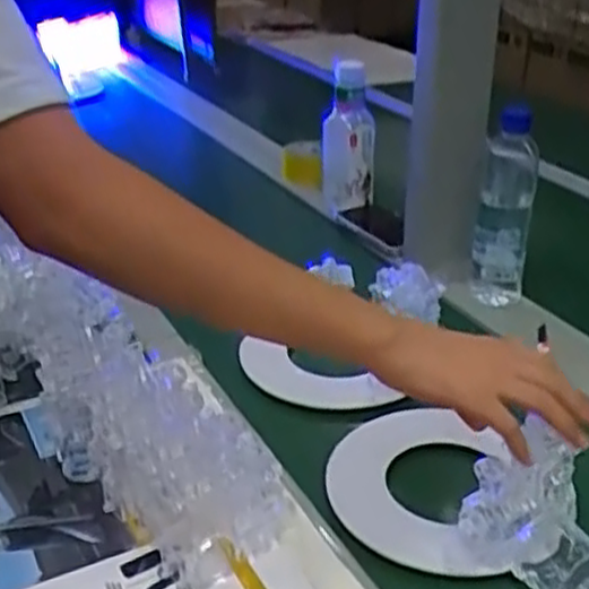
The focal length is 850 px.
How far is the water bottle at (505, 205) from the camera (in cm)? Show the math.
Edge pixels: (522, 103), (492, 306)
Real size: about 22.2 cm
Apparent size = sqrt((522 - 492)^2 + (306 - 103)^2) = 205 px
Depth = focal length * real size / apparent size = 850 * 22.2 / 205 = 92.0 cm
